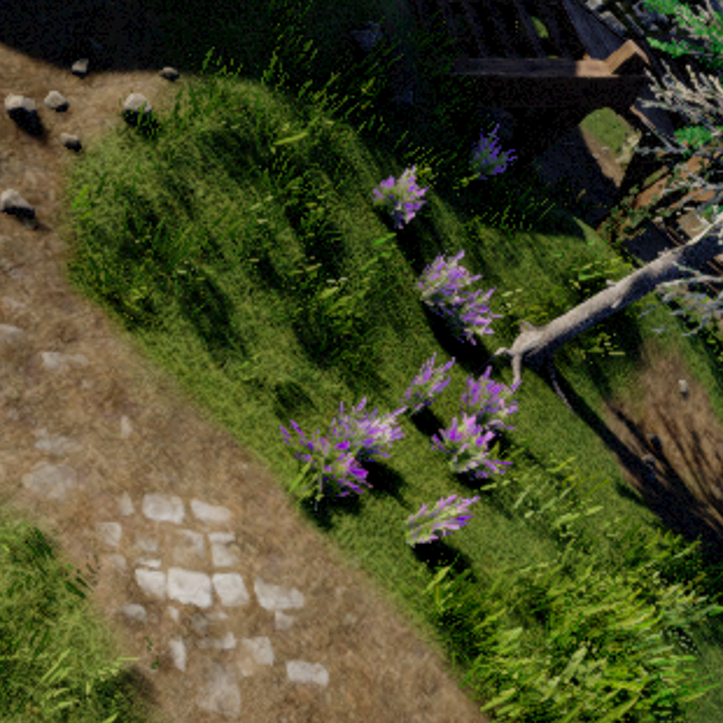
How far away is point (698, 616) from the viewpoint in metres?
8.33

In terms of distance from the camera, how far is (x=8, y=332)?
5.52 meters

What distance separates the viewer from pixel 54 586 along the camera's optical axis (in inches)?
179

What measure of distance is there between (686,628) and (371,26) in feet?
25.8

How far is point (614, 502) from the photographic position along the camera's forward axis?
9740 millimetres

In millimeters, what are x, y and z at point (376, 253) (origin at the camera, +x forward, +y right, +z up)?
(8062, 100, 1100)

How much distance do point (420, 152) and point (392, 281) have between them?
2.12 meters

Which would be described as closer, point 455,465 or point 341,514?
point 341,514

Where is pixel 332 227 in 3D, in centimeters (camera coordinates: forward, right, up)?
(819, -37, 140)

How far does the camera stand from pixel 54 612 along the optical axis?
14.6 ft

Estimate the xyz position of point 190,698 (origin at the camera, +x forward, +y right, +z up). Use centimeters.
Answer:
(454, -111, -218)

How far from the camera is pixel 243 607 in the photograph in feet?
17.2

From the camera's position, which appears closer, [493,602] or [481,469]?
[493,602]

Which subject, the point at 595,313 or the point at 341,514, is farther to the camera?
the point at 595,313

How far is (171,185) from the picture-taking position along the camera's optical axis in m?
7.15

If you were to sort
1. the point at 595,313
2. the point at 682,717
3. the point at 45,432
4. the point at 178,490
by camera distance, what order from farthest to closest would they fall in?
the point at 595,313 → the point at 682,717 → the point at 178,490 → the point at 45,432

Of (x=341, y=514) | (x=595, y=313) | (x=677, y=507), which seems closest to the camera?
(x=341, y=514)

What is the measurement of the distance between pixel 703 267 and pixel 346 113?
1368 centimetres

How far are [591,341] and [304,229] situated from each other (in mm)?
4713

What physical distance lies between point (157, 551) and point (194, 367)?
6.47 feet

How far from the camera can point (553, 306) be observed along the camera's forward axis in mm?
10715

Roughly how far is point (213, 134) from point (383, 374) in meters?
3.00

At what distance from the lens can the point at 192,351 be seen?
669 cm
